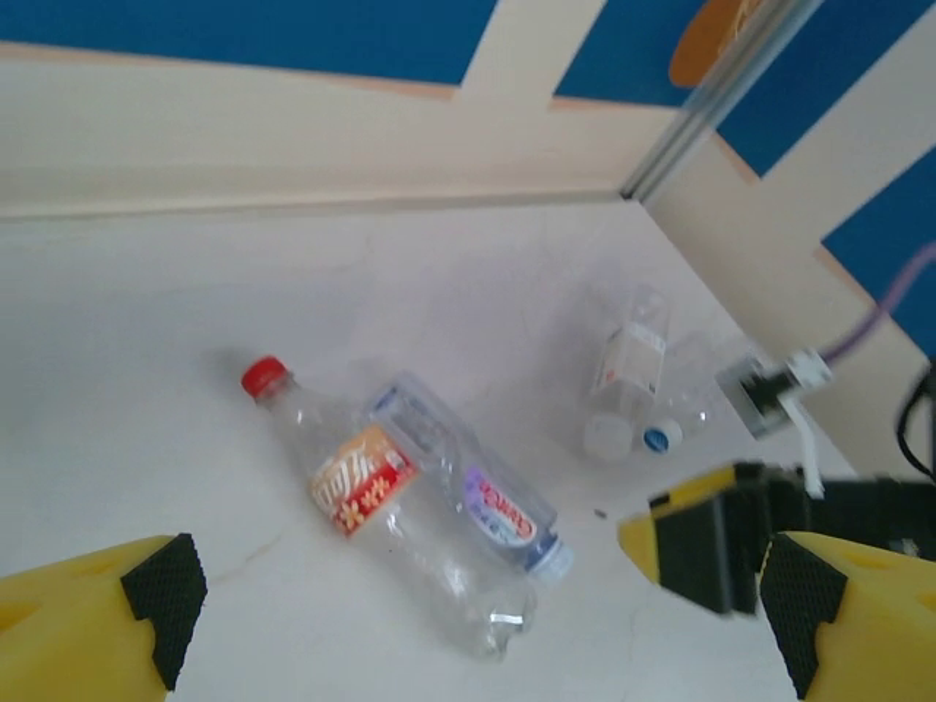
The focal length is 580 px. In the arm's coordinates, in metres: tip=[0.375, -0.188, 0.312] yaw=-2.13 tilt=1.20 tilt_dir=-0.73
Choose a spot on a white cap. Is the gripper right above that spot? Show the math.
White cap: pixel (609, 432)
Going straight down, the gripper lands: below the picture
Gap right in the picture: about 0.229 m
Gap up in the picture: about 0.227 m
Picture right, in the arm's axes = (cos(yaw), sin(yaw)) = (cos(-2.13), sin(-2.13)) = (-0.531, -0.848)
Picture up, in the arm's axes = (-sin(yaw), cos(yaw)) = (0.848, -0.531)
Move = gap right * picture right + gap up * picture up = 0.229 * (-0.531, -0.848) + 0.227 * (0.848, -0.531) = (0.071, -0.315) m
Goal = tip + move = (0.375, -0.188) + (0.071, -0.315) = (0.446, -0.503) m
Distance to move = sqrt(0.071^2 + (-0.315)^2) = 0.323 m
Lined up (within 0.02 m)? 0.323 >= 0.02, so no
